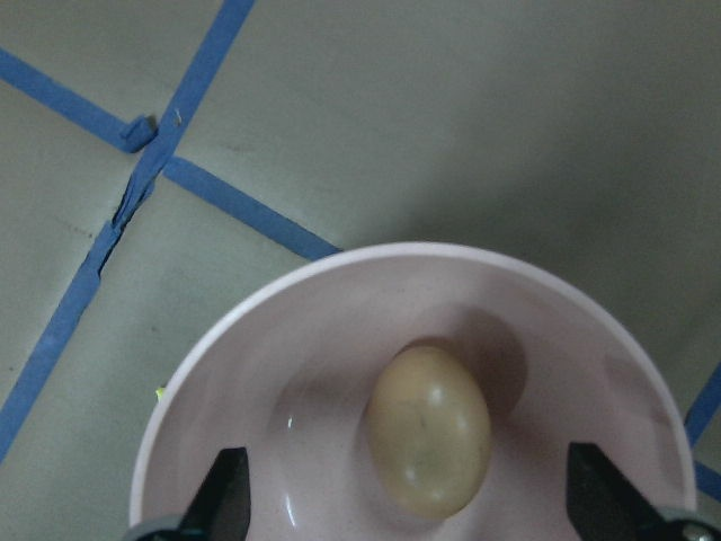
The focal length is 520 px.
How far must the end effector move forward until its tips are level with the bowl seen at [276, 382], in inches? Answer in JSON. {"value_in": 1.2}
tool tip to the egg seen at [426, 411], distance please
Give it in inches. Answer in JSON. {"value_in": 0.7}
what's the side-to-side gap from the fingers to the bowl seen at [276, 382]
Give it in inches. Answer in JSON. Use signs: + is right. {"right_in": -1.7}
